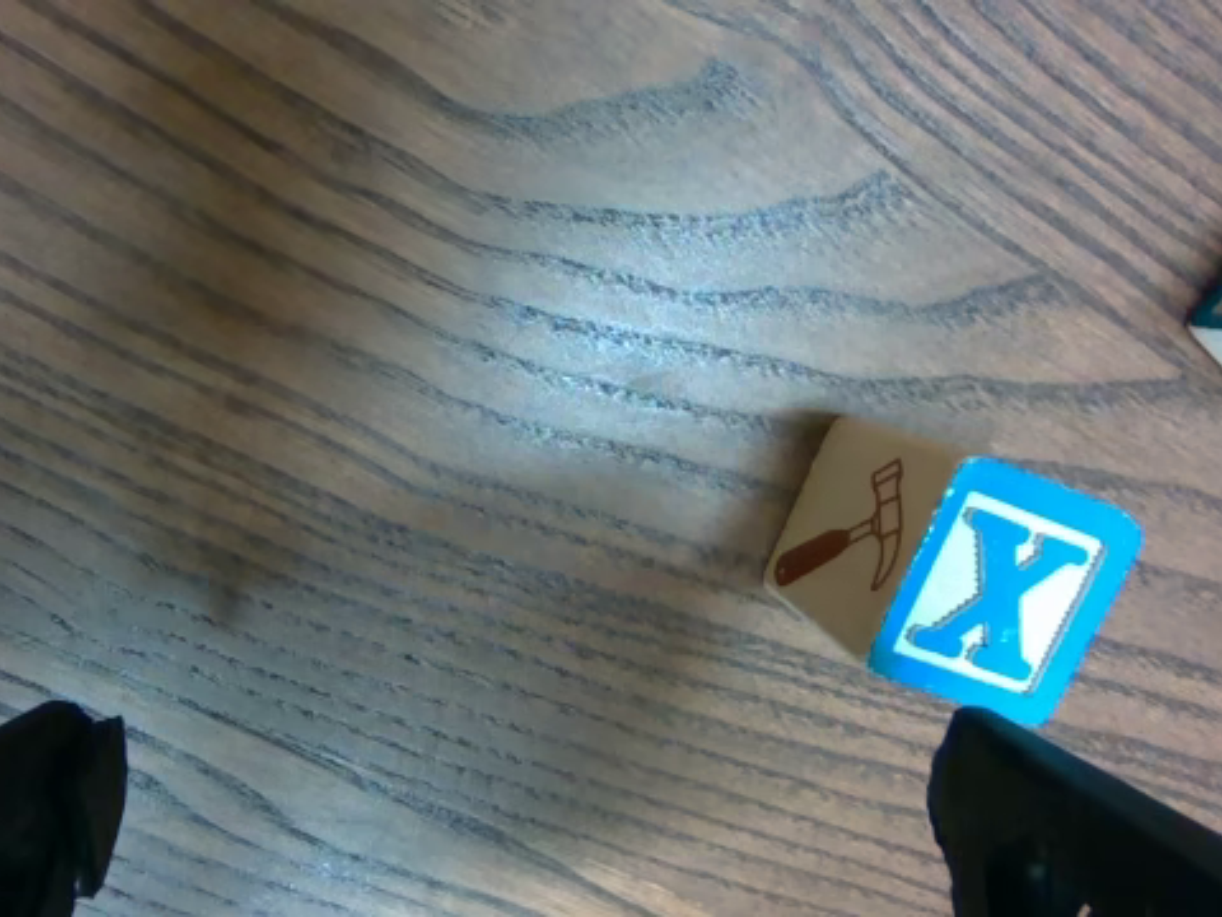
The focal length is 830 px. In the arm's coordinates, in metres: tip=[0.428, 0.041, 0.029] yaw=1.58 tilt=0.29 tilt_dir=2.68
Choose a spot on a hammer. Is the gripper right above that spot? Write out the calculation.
Hammer: at (803, 559)
Where the gripper would land: (459, 631)
Offset right in the image ≈ 0.051 m
Offset up in the image ≈ 0.013 m
Image right, in the arm's axes = (cos(yaw), sin(yaw)) = (cos(1.58), sin(1.58)) = (-0.009, 1.000)
Image up, in the arm's axes = (-sin(yaw), cos(yaw)) = (-1.000, -0.009)
Move = offset right × image right + offset up × image up = 0.051 × (-0.009, 1.000) + 0.013 × (-1.000, -0.009) = (-0.013, 0.051) m
Target = tip + move = (0.428, 0.041) + (-0.013, 0.051) = (0.415, 0.092) m
Distance to move = √((-0.013)² + 0.051²) = 0.053 m
Lined up (within 0.02 m)? 0.053 ≥ 0.02, so no
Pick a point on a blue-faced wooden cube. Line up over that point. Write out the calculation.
Blue-faced wooden cube: at (948, 559)
Where the gripper would land: (459, 631)
Offset right in the image ≈ 0.059 m
Offset up in the image ≈ 0.019 m
Image right, in the arm's axes = (cos(yaw), sin(yaw)) = (cos(1.58), sin(1.58)) = (-0.009, 1.000)
Image up, in the arm's axes = (-sin(yaw), cos(yaw)) = (-1.000, -0.009)
Move = offset right × image right + offset up × image up = 0.059 × (-0.009, 1.000) + 0.019 × (-1.000, -0.009) = (-0.020, 0.059) m
Target = tip + move = (0.428, 0.041) + (-0.020, 0.059) = (0.408, 0.100) m
Distance to move = √((-0.020)² + 0.059²) = 0.062 m
Lined up already (within 0.02 m)? 0.062 ≥ 0.02, so no
